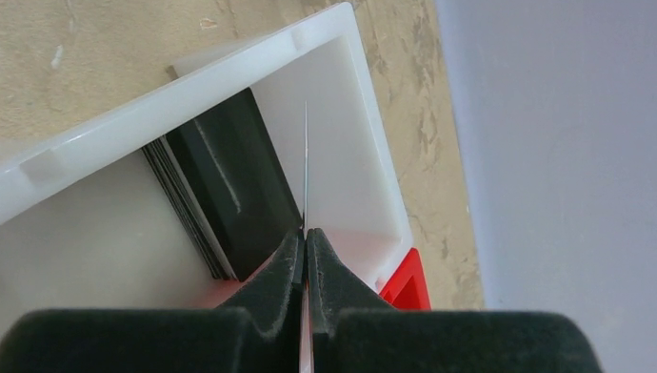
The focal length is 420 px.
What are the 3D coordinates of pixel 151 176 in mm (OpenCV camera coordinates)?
(-79, -5, 182)

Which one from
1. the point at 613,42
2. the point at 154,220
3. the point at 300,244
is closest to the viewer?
the point at 300,244

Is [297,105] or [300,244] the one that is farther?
[297,105]

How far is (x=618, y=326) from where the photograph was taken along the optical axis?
472 mm

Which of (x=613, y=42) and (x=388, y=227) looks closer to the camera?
(x=388, y=227)

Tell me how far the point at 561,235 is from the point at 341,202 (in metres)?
0.356

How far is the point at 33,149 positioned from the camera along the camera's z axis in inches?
3.30

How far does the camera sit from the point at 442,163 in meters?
0.414

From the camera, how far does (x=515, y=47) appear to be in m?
0.394

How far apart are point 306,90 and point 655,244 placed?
406 mm

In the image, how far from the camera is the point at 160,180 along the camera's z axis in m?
0.183

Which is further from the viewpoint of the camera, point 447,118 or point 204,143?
point 447,118

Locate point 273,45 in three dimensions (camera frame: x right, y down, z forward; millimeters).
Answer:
(-18, -45, 133)

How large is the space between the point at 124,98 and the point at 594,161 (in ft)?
1.347

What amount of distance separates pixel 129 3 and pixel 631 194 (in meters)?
0.439

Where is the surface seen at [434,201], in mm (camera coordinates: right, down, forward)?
(103, 15, 407)

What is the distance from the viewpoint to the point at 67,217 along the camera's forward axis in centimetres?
15.6

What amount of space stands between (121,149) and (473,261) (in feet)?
1.524

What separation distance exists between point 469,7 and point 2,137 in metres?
0.392

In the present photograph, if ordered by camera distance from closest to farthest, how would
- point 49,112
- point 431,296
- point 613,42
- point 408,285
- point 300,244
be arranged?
point 300,244 < point 49,112 < point 408,285 < point 613,42 < point 431,296

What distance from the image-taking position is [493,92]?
1.401 ft

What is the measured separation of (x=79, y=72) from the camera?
15.8 cm

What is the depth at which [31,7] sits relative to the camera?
0.144 meters
